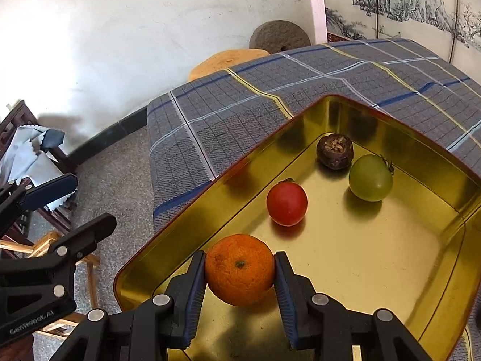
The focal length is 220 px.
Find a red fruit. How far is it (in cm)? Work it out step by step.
Position in the image: (287, 203)
Edge pixels: (277, 184), (297, 224)
Size in the image = sqrt((297 - 277)**2 + (224 - 184)**2) = 45 px
Physical size ~ 3.2 cm
Distance = focal length * physical size / size in the image = 220 * 3.2 / 45 = 15.6 cm
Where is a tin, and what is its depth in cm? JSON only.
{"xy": [422, 255], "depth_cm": 12.6}
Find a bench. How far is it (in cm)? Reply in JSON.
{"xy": [241, 117], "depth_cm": 24.2}
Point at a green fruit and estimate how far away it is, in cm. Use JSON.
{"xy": [371, 177], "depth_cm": 14.2}
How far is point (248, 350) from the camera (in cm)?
12.5
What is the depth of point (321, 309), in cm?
6.7
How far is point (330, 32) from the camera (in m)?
1.192
